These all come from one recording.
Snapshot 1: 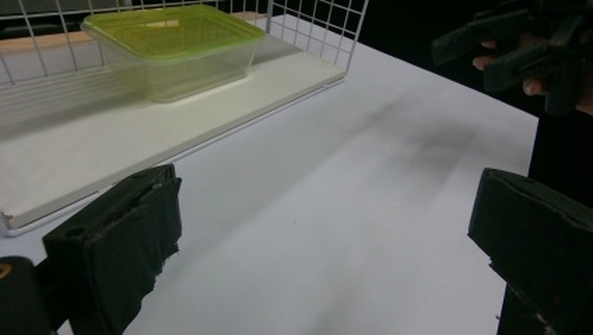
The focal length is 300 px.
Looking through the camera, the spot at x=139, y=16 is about 32.1 cm away.
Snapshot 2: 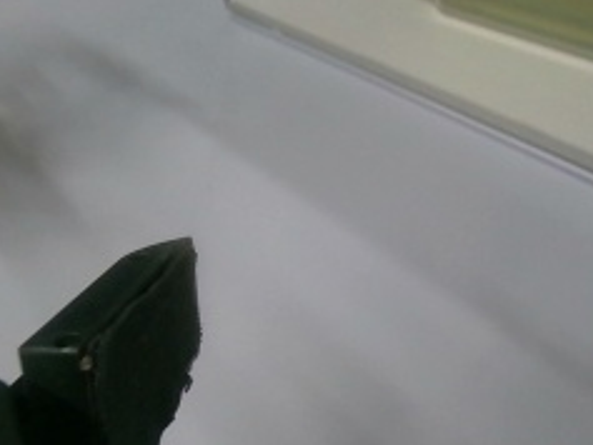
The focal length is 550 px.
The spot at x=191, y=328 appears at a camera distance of 9.1 cm.
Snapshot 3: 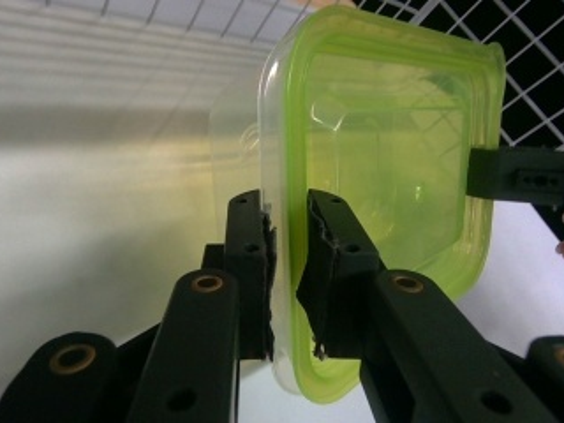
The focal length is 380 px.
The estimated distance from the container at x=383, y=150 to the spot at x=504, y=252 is 23.0 cm.
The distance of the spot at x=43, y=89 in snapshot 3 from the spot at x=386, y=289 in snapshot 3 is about 15.0 cm.
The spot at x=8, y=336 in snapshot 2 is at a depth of 24.4 cm.
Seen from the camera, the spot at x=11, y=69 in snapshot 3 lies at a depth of 14.1 cm.
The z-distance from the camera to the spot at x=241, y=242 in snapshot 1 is 20.4 cm.
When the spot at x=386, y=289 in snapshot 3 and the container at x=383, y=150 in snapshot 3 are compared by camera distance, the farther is the container at x=383, y=150 in snapshot 3.
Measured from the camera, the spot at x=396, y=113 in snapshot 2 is 28.4 cm away.
